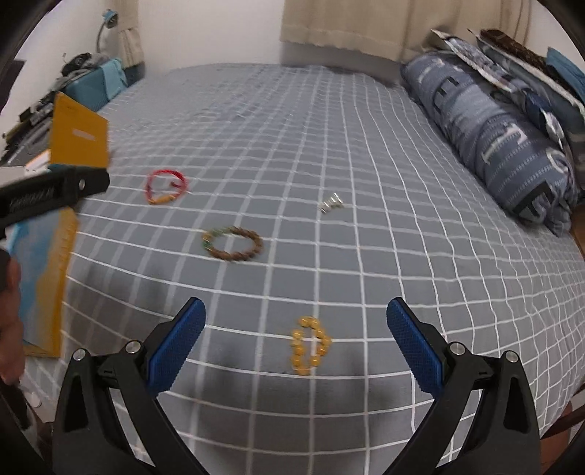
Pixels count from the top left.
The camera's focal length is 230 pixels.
**Question:** What depth does the camera see the spot at <356, 371> at? Tell me briefly.
**Answer:** Looks like 18 cm.

**Question:** distance the spot at <356, 371> and the spot at <460, 272>
Tell me briefly.
**Answer:** Roughly 20 cm in a straight line.

**Question:** Is the spot at <460, 272> further away from the camera than the spot at <456, 97>? Yes or no?
**Answer:** no

